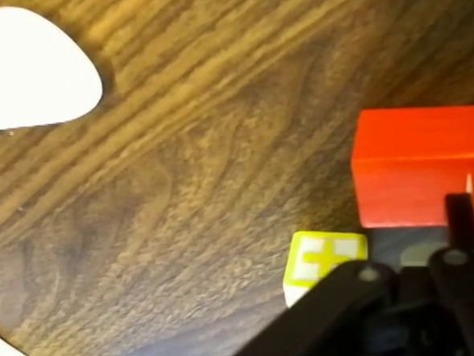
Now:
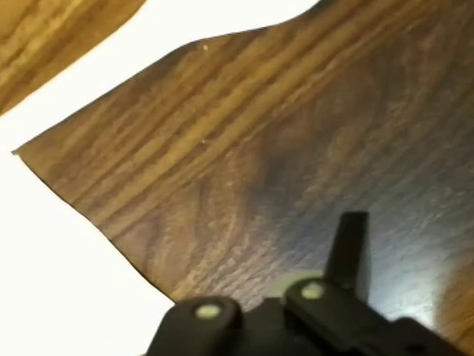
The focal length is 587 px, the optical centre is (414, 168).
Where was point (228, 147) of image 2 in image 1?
[44, 215]
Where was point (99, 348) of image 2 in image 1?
out of view
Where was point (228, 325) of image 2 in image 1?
on the gripper
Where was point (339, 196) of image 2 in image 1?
[151, 262]
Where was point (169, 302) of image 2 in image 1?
[7, 346]
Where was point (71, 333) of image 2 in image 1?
out of view
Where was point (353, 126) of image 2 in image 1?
[153, 204]
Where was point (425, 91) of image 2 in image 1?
[211, 180]
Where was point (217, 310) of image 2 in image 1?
on the gripper
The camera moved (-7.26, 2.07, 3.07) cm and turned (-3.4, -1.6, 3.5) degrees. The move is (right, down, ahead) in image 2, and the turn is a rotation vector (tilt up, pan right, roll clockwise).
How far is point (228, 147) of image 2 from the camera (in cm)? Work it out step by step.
Match in image 1: (44, 215)
Lens distortion: small
With the camera's turn undone = (44, 215) rotated by (3.4, 1.6, -3.5) degrees = (70, 201)
Parallax in x = 70 - 228 = -158 px
Pixels from centre = 70 - 414 = -344 px
Depth = (focal length * move right - pixels from centre * move ahead) / parallax = (587 * (-7.26) - (-344) * 3.07) / (-158) = (-4261.62 - (-1056.08)) / (-158) = -3205.54 / (-158) = 20.3 cm
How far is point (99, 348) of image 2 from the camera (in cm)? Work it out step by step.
Match in image 1: out of view, so can't triangulate
Estimated depth ~ 28.6 cm
